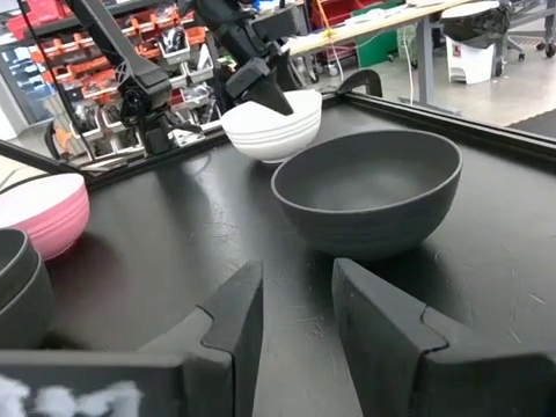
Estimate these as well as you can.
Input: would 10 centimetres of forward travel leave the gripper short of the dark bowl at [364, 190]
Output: Yes.
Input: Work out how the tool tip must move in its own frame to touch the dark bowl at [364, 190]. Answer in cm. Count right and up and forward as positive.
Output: (9, -5, 25)
